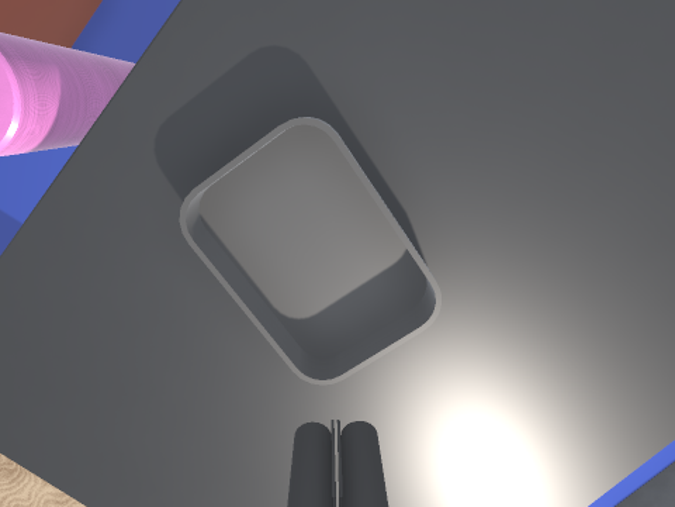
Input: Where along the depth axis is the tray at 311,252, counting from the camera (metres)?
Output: That's 0.365 metres.
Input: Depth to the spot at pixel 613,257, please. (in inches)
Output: I'd estimate 14.7 inches.
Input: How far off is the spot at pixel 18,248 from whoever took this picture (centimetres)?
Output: Around 36.3 centimetres.
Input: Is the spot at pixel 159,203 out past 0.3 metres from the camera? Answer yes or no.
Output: Yes.
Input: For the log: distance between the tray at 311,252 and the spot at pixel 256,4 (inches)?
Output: The distance is about 7.0 inches.
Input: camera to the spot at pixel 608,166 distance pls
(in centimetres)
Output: Estimated at 35.1 centimetres.
